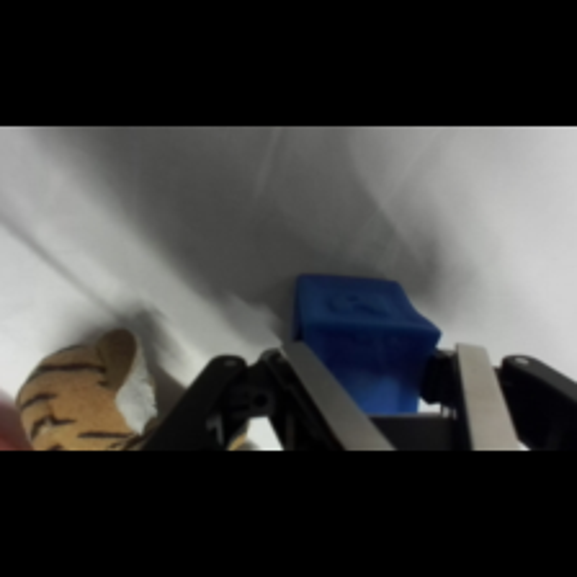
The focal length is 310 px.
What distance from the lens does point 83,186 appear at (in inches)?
5.67

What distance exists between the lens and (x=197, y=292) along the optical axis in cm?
16.5

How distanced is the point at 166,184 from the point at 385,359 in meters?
0.124

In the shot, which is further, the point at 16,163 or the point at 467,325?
the point at 467,325

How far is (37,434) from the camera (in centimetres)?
12.7

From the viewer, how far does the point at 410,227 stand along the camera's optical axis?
0.513 ft

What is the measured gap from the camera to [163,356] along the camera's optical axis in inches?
7.02

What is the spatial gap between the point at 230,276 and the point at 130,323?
6.2 cm

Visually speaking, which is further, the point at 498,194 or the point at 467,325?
the point at 467,325

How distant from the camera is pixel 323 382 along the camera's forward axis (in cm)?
9.1

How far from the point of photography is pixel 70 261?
0.513 feet

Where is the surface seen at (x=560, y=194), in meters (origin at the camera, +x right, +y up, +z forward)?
(0.133, 0.048, 0.153)

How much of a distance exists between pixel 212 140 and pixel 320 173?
0.166ft

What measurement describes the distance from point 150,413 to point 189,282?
6.5 cm

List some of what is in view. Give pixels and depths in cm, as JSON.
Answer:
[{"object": "blue cube", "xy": [361, 338], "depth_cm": 12.1}, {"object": "striped toy", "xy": [70, 400], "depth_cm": 12.6}]

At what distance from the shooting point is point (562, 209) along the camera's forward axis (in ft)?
0.512

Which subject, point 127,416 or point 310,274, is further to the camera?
point 310,274

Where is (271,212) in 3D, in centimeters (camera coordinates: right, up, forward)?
(-0.9, 3.9, 15.1)
